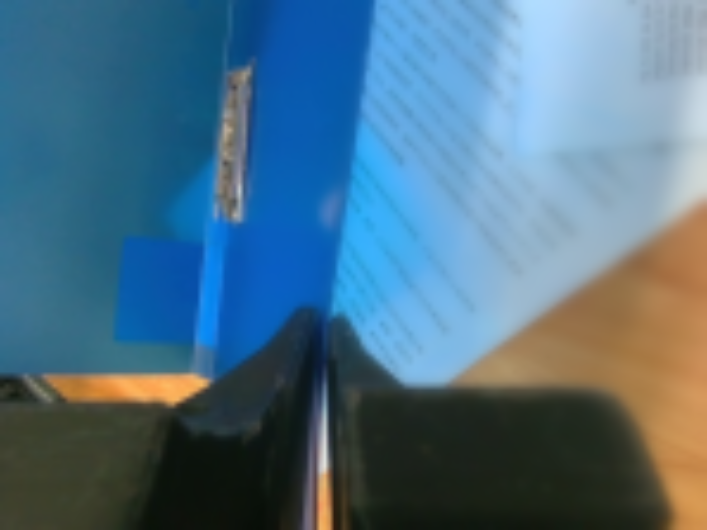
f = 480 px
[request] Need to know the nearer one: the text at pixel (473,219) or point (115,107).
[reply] the text at pixel (473,219)
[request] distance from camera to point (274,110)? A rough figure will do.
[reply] about 259mm
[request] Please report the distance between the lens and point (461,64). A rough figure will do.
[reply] about 222mm
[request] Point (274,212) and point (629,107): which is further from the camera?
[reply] point (274,212)
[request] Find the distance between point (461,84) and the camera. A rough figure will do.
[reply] about 222mm
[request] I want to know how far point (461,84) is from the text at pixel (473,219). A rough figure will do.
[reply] about 64mm
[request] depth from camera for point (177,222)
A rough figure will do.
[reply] about 319mm
